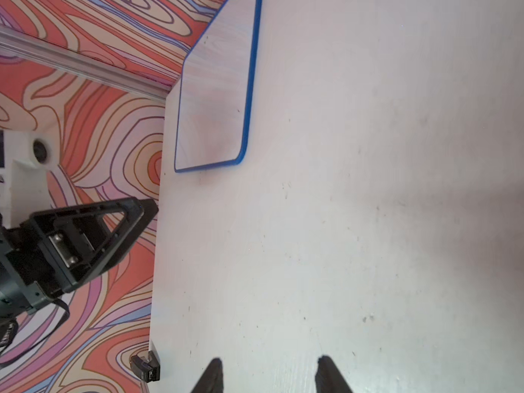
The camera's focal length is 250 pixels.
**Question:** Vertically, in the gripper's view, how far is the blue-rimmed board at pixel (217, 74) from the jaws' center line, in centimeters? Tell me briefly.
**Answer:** 10.7 centimeters up.

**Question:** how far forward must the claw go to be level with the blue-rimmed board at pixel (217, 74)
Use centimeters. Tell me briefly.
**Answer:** 36.1 centimeters along the approach axis.

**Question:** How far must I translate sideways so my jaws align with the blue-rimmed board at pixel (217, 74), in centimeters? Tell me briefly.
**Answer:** Probably 8.4 centimeters left.

